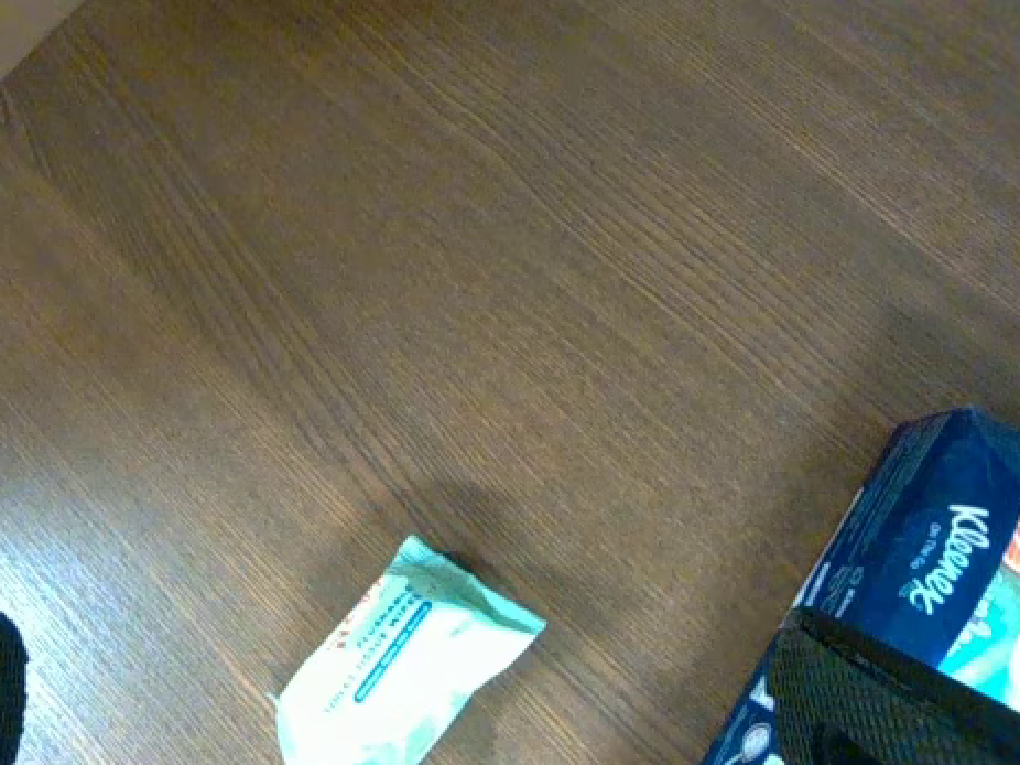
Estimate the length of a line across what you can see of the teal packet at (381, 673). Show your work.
Real size ≈ 6.1 cm
Edge pixels: (334, 634), (445, 727)
Size in pixels = √((445 − 334)² + (727 − 634)²) = 145 px
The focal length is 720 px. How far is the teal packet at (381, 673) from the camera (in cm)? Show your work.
Distance from the camera = focal length × real size / size in pixels = 720 × 6.1 / 145 = 30.3 cm
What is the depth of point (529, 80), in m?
0.386
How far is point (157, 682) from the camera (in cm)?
34.3
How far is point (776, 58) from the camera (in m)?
0.372
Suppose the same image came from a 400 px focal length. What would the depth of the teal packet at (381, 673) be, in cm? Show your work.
Distance from the camera = focal length × real size / size in pixels = 400 × 6.1 / 145 = 16.8 cm
